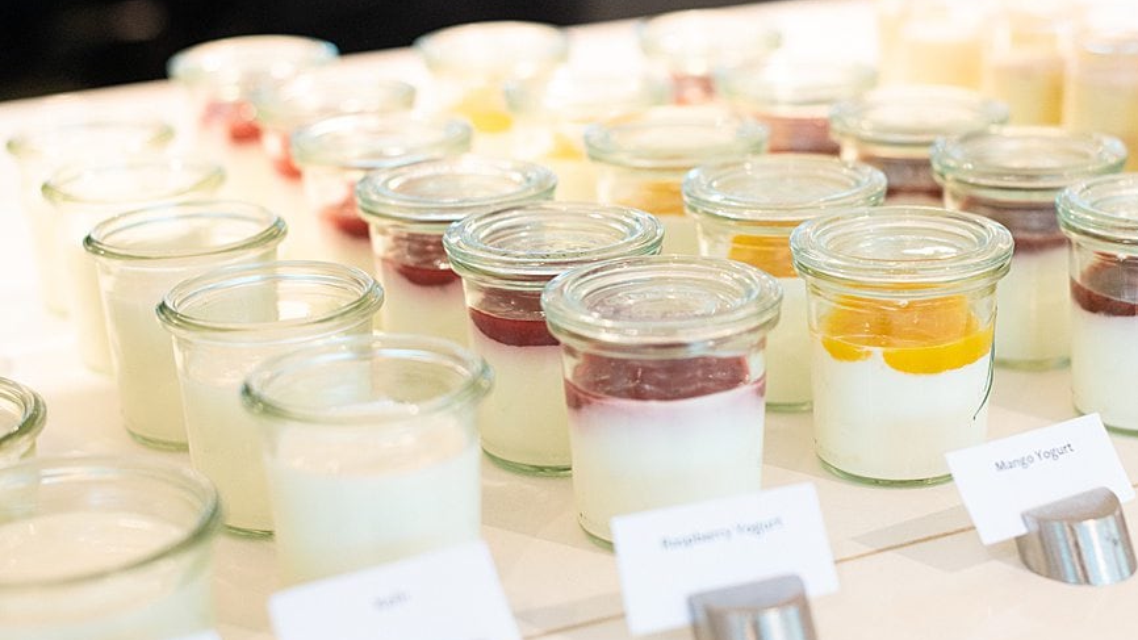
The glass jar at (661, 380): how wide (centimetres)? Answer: 5.8 centimetres
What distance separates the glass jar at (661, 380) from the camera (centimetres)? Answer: 69.1 centimetres
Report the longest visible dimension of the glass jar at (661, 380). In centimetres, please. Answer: 8.5 centimetres
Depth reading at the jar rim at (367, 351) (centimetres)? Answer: 69.2 centimetres
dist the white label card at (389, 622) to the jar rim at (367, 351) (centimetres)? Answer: 9.1 centimetres
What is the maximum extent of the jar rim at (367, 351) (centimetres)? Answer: 7.1 centimetres
